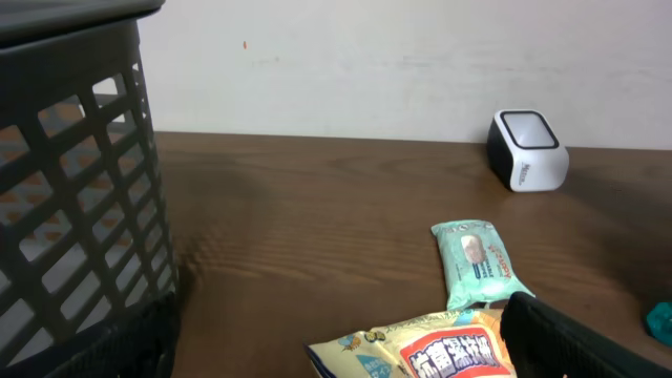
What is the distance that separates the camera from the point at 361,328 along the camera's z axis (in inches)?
12.96

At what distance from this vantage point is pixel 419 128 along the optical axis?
63.1 centimetres

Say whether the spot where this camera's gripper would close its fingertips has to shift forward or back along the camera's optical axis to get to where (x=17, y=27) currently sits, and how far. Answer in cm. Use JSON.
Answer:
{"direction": "forward", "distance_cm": 2.9}

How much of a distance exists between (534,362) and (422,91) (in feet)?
1.85

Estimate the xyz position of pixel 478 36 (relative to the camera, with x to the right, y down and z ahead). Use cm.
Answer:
(22.2, -24.4, 53.9)

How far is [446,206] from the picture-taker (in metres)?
0.49

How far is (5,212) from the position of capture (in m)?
0.14

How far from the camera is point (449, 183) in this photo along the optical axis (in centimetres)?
53.4

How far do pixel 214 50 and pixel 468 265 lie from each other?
0.52 m

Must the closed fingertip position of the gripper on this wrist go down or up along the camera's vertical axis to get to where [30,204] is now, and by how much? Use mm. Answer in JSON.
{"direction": "up", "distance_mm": 27}

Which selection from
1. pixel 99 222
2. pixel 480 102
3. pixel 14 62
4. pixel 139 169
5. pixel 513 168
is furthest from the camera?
pixel 480 102

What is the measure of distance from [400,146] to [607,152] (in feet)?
1.25

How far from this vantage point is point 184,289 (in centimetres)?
36.1

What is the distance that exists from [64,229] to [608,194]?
2.140 ft

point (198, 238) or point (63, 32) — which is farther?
point (198, 238)

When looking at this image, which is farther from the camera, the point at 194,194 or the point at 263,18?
the point at 263,18

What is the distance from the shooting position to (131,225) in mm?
228

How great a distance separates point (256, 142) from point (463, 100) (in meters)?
0.38

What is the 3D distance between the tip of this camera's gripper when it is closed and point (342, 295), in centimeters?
27.6

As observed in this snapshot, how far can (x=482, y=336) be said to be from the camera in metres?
0.28

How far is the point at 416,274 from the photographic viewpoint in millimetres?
386

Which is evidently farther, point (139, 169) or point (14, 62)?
point (139, 169)

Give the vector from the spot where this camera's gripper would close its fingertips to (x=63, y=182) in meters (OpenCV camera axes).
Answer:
(-0.135, -0.037, 0.072)

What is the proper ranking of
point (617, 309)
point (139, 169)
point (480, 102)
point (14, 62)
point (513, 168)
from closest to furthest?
point (14, 62) < point (139, 169) < point (617, 309) < point (513, 168) < point (480, 102)

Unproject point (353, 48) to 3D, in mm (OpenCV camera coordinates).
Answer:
(24, -232, 562)

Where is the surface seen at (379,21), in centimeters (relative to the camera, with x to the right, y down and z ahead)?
(6.5, -26.6, 53.6)

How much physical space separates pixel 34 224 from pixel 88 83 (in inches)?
2.89
